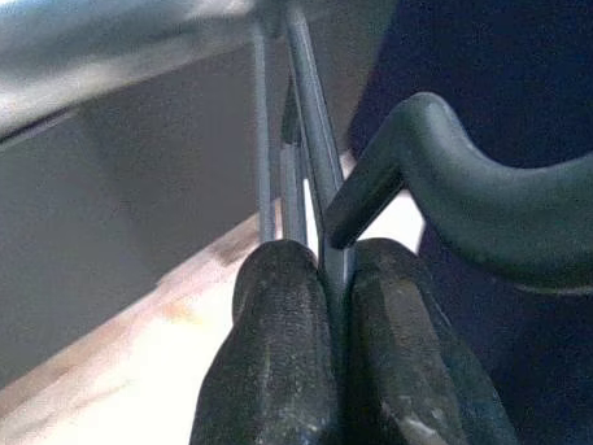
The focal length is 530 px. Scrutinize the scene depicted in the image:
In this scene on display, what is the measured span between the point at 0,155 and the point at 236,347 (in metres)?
0.517

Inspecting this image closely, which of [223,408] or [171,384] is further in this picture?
[171,384]

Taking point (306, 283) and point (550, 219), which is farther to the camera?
point (306, 283)

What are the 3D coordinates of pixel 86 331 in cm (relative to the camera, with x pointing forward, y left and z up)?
(73.7, 29.6, -15.4)

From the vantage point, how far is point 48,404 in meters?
0.888

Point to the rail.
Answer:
[104, 38]

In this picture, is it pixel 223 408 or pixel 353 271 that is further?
pixel 353 271

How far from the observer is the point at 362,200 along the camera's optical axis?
75 millimetres

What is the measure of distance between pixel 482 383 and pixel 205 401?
0.033 metres

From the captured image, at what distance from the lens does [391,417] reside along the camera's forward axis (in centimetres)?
5.8

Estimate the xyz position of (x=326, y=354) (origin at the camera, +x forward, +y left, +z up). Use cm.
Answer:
(6.3, -0.4, -1.6)

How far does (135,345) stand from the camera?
94.5cm

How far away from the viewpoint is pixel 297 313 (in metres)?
0.068

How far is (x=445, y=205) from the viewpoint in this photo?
0.191 ft

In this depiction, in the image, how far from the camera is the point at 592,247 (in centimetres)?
4.8

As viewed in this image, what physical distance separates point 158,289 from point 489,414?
3.305 ft

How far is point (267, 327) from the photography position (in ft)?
0.215
